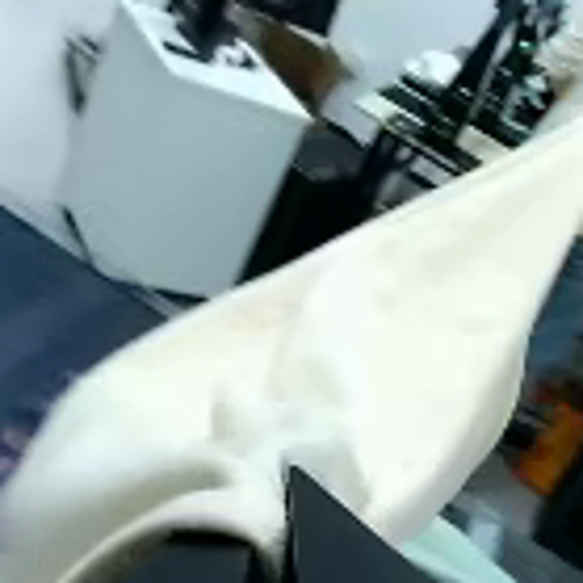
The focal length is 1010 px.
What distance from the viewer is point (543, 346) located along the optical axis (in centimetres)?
263.4

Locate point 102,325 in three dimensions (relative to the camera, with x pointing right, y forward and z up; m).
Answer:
(-0.227, 1.208, -0.040)

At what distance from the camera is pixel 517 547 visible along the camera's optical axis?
1235 millimetres

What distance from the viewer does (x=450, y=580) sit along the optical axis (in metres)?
1.044

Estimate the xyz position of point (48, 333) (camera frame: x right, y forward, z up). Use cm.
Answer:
(-27.6, 114.0, -4.8)

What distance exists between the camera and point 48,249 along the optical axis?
129.3 centimetres

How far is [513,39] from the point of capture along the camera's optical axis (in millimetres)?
2665

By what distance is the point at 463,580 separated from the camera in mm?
1050

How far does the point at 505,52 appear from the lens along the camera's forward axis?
2690 mm

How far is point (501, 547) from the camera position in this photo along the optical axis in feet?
3.991

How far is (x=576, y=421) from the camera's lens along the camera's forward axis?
9.254 feet

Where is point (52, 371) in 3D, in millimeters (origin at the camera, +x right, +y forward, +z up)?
(-259, 1087, -86)
